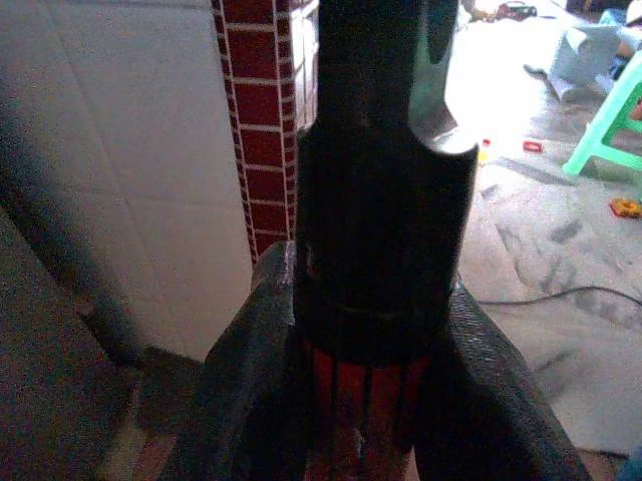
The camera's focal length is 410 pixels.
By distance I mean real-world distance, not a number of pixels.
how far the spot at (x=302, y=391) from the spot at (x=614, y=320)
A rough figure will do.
120 centimetres.

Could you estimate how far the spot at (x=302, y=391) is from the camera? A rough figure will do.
6 centimetres.

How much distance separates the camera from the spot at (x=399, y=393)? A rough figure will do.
6 centimetres.

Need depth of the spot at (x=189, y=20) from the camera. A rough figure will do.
38 centimetres.

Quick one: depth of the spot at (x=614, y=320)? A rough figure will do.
101 centimetres.

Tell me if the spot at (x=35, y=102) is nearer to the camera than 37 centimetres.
No.

